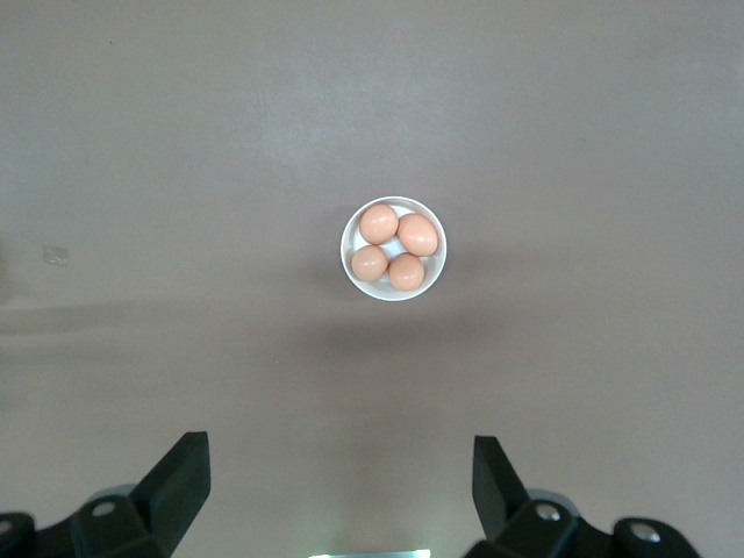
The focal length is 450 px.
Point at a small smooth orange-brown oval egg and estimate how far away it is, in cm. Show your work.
Pixel: (378, 226)
Endpoints: (361, 235), (394, 213)
Span in pixels = sqrt((394 - 361)^2 + (235 - 213)^2) = 40 px
True span: about 4.4 cm
Depth = focal length * true span / span in pixels = 450 * 4.4 / 40 = 49.5 cm
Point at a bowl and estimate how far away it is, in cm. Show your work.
Pixel: (378, 290)
Endpoints: (341, 248), (445, 248)
Span in pixels = 445 - 341 = 104 px
True span: about 12.1 cm
Depth = focal length * true span / span in pixels = 450 * 12.1 / 104 = 52.4 cm
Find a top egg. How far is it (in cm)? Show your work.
Pixel: (416, 233)
Endpoints: (407, 214), (427, 254)
Span in pixels = sqrt((427 - 407)^2 + (254 - 214)^2) = 45 px
True span: about 5.1 cm
Depth = focal length * true span / span in pixels = 450 * 5.1 / 45 = 51.0 cm
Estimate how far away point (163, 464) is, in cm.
12.7
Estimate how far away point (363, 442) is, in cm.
61.6
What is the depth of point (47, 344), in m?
0.580
